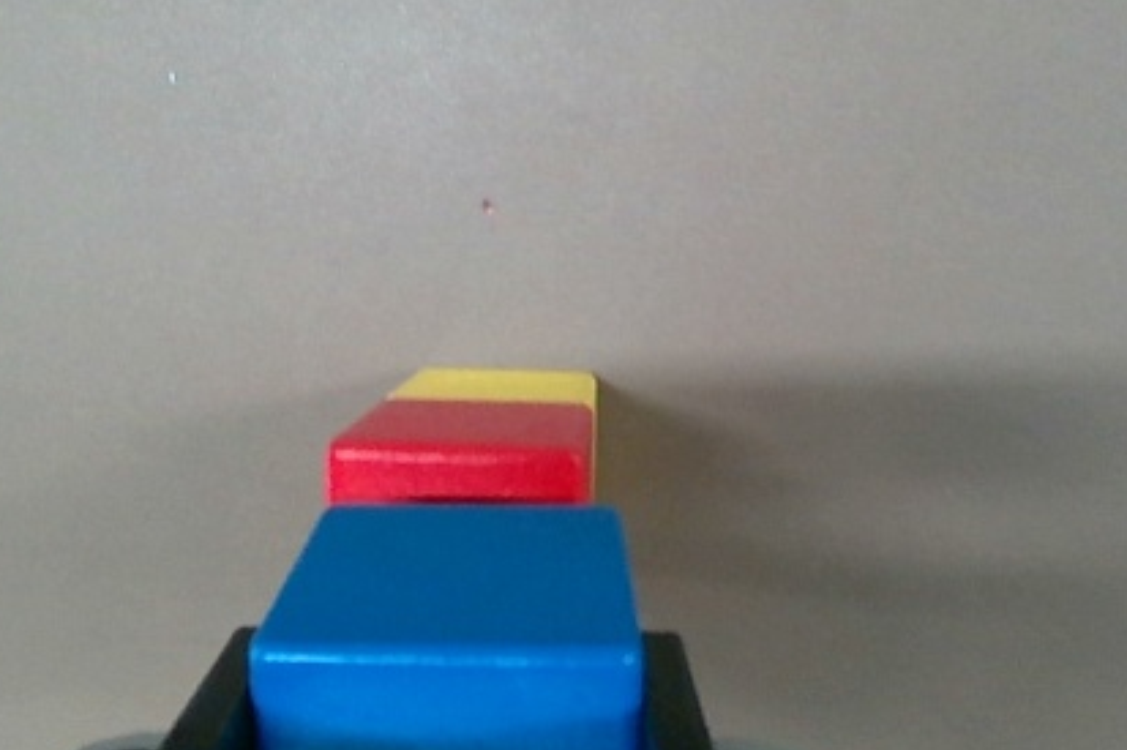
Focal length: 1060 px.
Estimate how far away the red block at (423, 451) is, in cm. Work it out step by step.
Real size ≈ 4.9 cm
Edge pixels: (328, 451), (590, 451)
Size in pixels = 590 - 328 = 262 px
Depth = focal length · real size / size in pixels = 1060 · 4.9 / 262 = 19.8 cm
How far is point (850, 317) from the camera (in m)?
0.29
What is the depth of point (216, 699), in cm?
13.5
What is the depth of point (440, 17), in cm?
28.9
